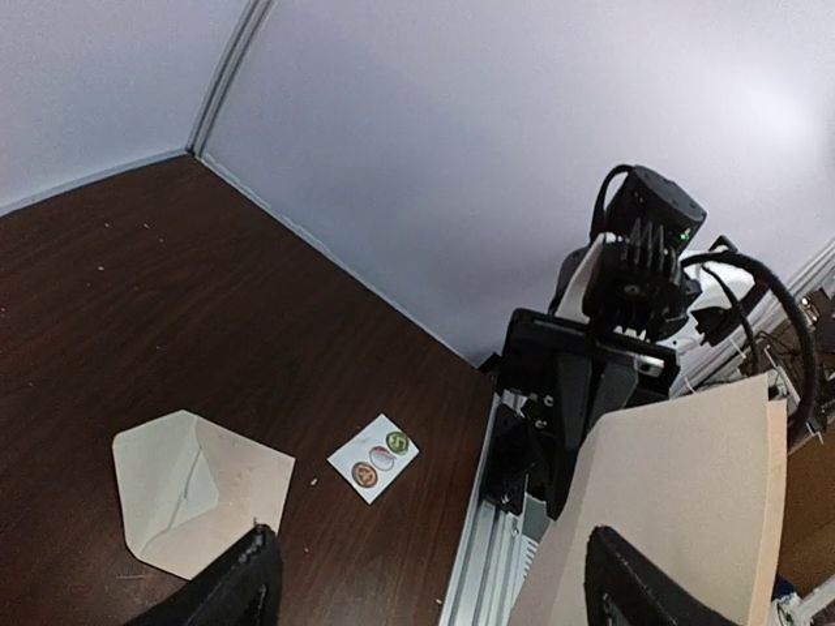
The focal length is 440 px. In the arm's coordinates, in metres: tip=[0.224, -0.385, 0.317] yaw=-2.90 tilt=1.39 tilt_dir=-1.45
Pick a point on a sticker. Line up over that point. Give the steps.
Sticker: at (363, 475)
Where the gripper would land: below the picture
Error right in the picture ≈ 0.103 m
Error up in the picture ≈ 0.231 m
Picture right, in the arm's axes = (cos(yaw), sin(yaw)) = (cos(-2.90), sin(-2.90)) = (-0.971, -0.239)
Picture up, in the arm's axes = (-sin(yaw), cos(yaw)) = (0.239, -0.971)
Move = error right × picture right + error up × picture up = 0.103 × (-0.971, -0.239) + 0.231 × (0.239, -0.971) = (-0.045, -0.249) m
Goal = tip + move = (0.224, -0.385) + (-0.045, -0.249) = (0.179, -0.634) m
Distance to move = √((-0.045)² + (-0.249)²) = 0.253 m
Lined up to begin with (within 0.02 m)? 0.253 ≥ 0.02, so no
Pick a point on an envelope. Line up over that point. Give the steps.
Envelope: at (196, 481)
Where the gripper would land: below the picture
Error right in the picture ≈ -0.063 m
Error up in the picture ≈ 0.147 m
Picture right, in the arm's axes = (cos(yaw), sin(yaw)) = (cos(-2.90), sin(-2.90)) = (-0.971, -0.239)
Picture up, in the arm's axes = (-sin(yaw), cos(yaw)) = (0.239, -0.971)
Move = error right × picture right + error up × picture up = -0.063 × (-0.971, -0.239) + 0.147 × (0.239, -0.971) = (0.096, -0.128) m
Goal = tip + move = (0.224, -0.385) + (0.096, -0.128) = (0.320, -0.513) m
Distance to move = √(0.096² + (-0.128)²) = 0.160 m
Lined up to begin with (within 0.02 m)? 0.160 ≥ 0.02, so no
